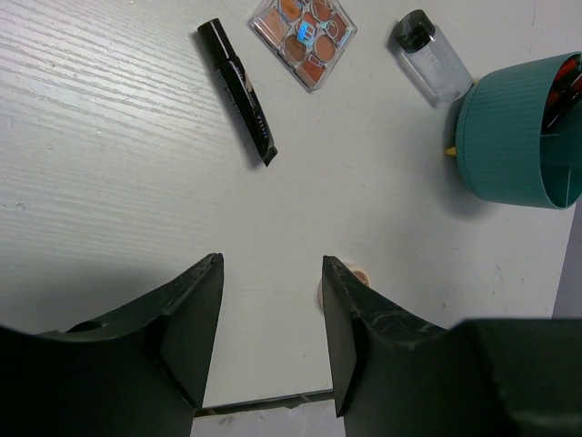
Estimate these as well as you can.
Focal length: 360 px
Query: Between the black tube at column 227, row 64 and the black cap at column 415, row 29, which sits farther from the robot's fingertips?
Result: the black cap
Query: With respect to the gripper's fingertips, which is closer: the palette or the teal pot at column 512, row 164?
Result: the palette
